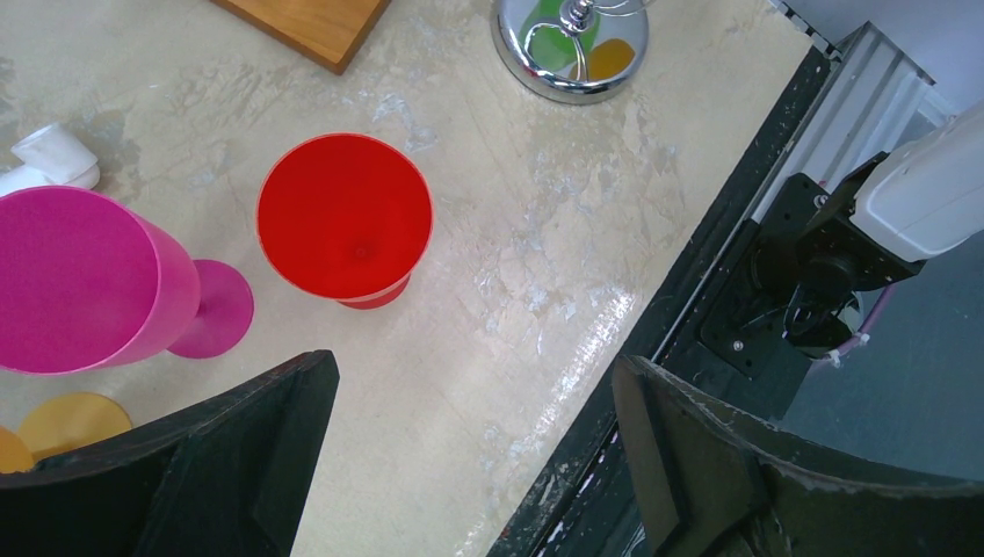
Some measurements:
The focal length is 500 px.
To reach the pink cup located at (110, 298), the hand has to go left.
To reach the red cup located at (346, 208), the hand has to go left.
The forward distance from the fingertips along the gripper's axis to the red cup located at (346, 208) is 15.7 cm.
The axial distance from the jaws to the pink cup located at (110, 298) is 10.7 cm.
